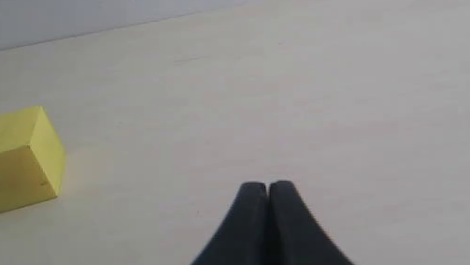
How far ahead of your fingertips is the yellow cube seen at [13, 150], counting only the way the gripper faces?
22.9 cm
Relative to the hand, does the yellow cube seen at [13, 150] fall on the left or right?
left
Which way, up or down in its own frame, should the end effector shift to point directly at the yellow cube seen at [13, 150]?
down
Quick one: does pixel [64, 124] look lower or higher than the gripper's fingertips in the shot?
higher
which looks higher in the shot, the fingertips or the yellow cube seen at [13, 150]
the yellow cube seen at [13, 150]
